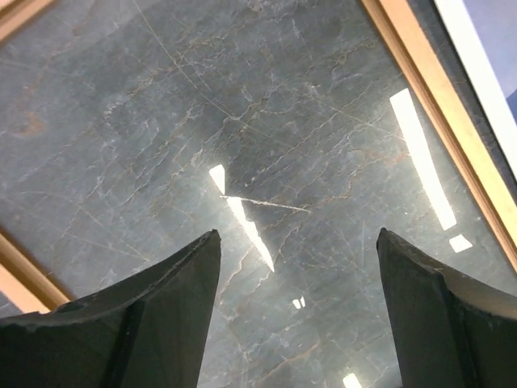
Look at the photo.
Q: Is the pane @ (169,120) inside 7 centimetres of the manipulator's finger tips?
A: no
